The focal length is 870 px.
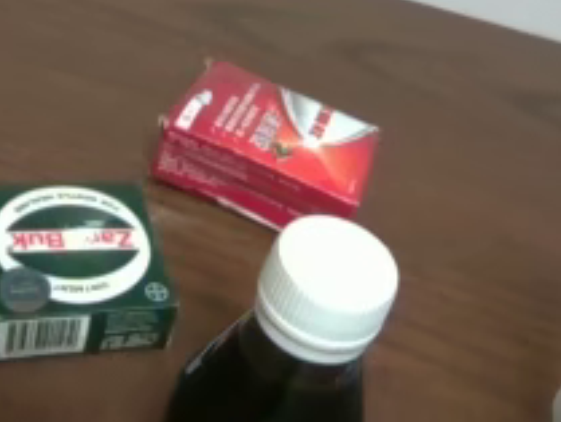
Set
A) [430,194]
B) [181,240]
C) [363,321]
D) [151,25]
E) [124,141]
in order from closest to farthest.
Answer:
[363,321] → [181,240] → [124,141] → [430,194] → [151,25]

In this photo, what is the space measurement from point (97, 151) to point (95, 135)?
0.039ft

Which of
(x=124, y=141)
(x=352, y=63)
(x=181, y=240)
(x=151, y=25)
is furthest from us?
(x=352, y=63)

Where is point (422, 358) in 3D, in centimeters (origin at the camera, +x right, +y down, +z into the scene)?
(5.3, 5.6, 35.0)

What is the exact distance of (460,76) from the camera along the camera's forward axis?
54.2 cm

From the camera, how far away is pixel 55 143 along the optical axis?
38.1cm

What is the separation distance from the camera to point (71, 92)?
1.361ft

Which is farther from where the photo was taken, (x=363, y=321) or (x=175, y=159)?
(x=175, y=159)

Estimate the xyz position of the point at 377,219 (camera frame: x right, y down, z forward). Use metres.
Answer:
(0.043, 0.003, 0.408)

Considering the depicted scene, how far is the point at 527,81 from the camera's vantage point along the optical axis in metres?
0.561

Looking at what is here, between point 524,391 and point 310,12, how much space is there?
28.6cm

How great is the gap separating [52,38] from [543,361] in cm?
28.0

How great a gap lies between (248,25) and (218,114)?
160 millimetres

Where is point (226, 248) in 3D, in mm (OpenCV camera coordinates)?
(-23, 15, 364)

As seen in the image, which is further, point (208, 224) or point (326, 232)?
point (208, 224)

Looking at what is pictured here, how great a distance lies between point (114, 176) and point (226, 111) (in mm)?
57

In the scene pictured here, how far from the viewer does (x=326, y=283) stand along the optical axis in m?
0.198

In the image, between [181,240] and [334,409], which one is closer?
[334,409]

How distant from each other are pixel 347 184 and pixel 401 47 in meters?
0.213

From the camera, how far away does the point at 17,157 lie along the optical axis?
0.368 meters

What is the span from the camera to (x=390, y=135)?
1.530ft

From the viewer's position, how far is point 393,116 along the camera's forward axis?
0.482 m

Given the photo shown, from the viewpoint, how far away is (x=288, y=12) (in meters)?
0.543
